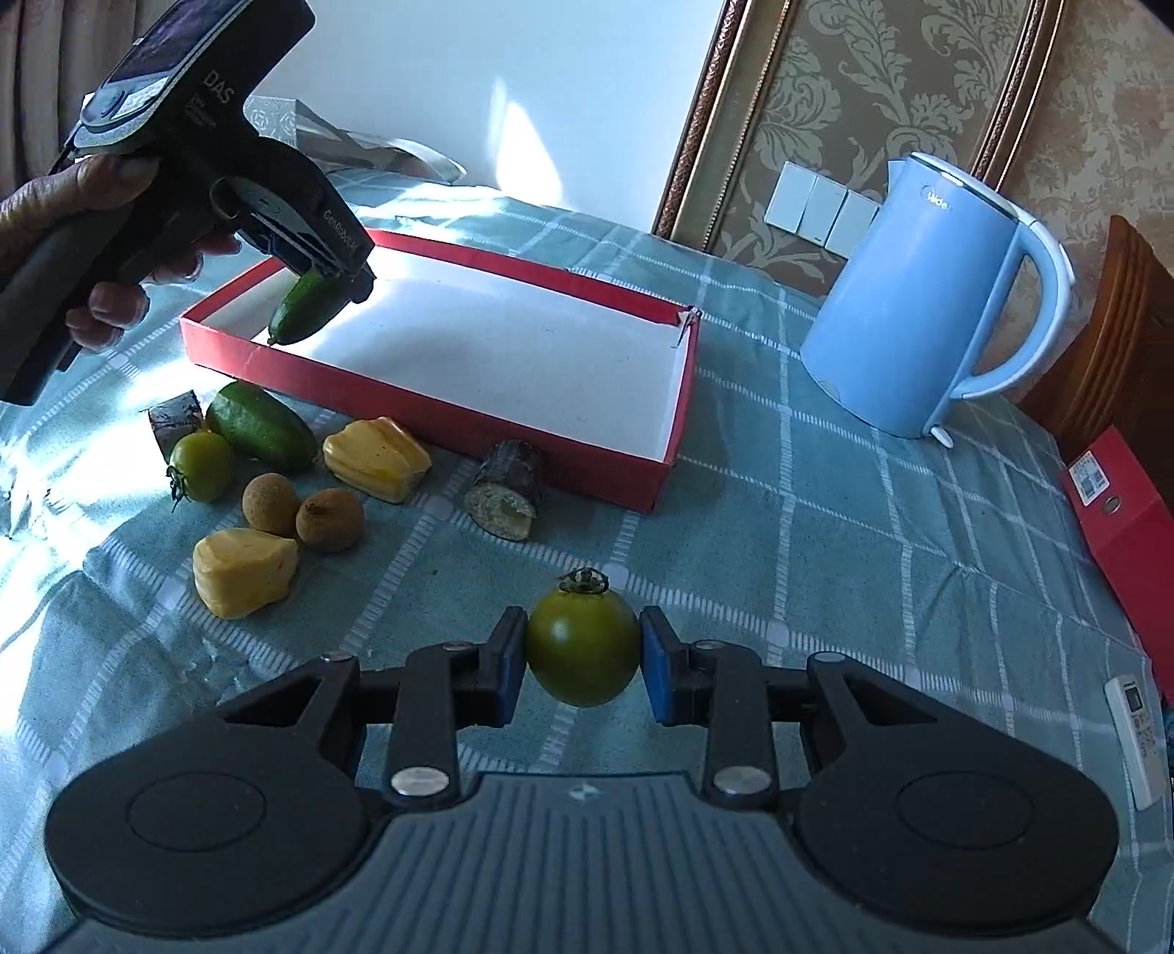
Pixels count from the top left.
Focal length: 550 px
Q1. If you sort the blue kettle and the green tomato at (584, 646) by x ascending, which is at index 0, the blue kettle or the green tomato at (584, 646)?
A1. the green tomato

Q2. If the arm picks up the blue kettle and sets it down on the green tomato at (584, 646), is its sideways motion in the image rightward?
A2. no

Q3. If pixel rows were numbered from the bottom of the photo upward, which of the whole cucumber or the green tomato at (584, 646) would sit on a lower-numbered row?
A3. the green tomato

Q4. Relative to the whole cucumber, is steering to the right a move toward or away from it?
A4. away from

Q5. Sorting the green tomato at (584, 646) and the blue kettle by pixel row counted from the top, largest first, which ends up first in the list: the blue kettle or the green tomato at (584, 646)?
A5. the green tomato

